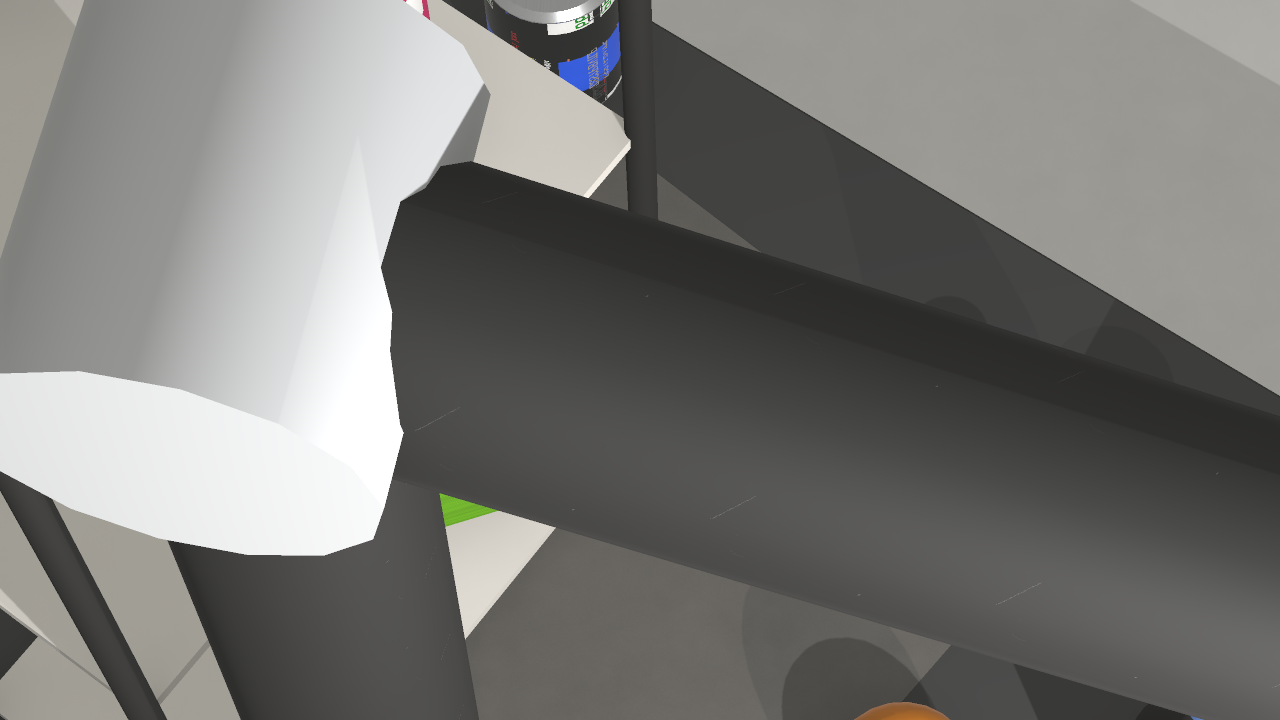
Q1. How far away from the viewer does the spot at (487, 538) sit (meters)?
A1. 1.58

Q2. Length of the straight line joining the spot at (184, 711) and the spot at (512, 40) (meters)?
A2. 0.39

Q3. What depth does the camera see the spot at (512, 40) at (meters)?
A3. 1.62

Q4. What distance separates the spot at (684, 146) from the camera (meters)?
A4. 1.68

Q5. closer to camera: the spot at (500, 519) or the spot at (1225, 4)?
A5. spot at (500, 519)

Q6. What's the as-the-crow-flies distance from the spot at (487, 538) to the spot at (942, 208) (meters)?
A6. 0.31

